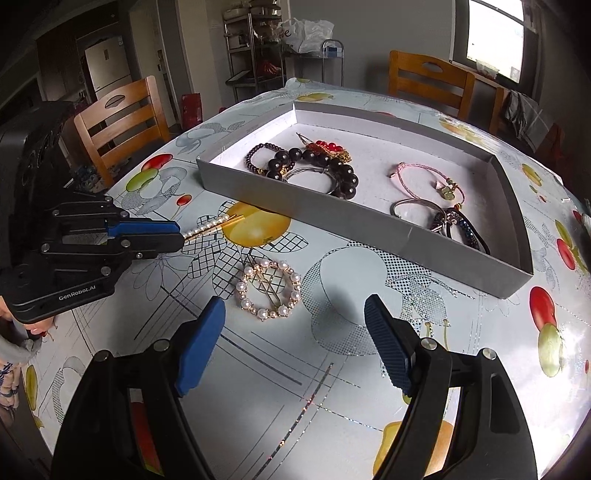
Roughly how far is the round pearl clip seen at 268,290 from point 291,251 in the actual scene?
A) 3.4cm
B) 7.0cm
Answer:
A)
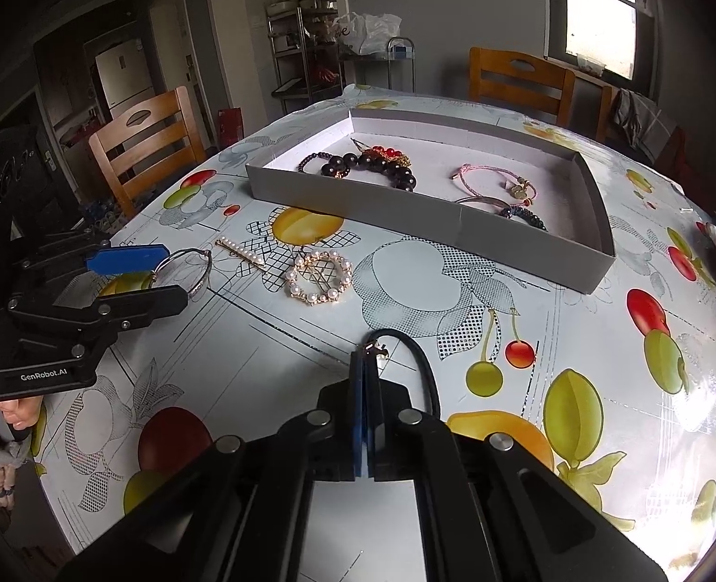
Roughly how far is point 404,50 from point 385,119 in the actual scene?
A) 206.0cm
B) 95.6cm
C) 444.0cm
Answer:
B)
